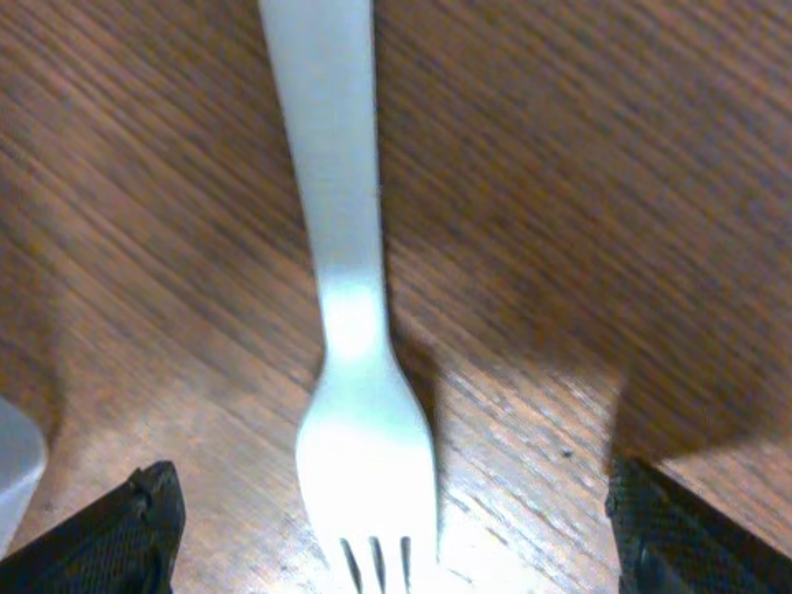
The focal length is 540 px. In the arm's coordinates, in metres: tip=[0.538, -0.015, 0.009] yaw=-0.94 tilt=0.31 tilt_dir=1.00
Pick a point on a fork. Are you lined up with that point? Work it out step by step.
Fork: pixel (365, 446)
Where the gripper would land: (383, 479)
Offset right in the image ≈ -0.003 m
Offset up in the image ≈ 0.006 m
Image right, in the arm's axes = (cos(yaw), sin(yaw)) = (cos(-0.94), sin(-0.94)) = (0.590, -0.808)
Image up, in the arm's axes = (-sin(yaw), cos(yaw)) = (0.808, 0.590)
Move = offset right × image right + offset up × image up = -0.003 × (0.590, -0.808) + 0.006 × (0.808, 0.590) = (0.003, 0.006) m
Goal = tip + move = (0.538, -0.015) + (0.003, 0.006) = (0.541, -0.009) m
Length of the move = √(0.003² + 0.006²) = 0.007 m
Lined up (within 0.02 m)? 0.007 < 0.02, so yes
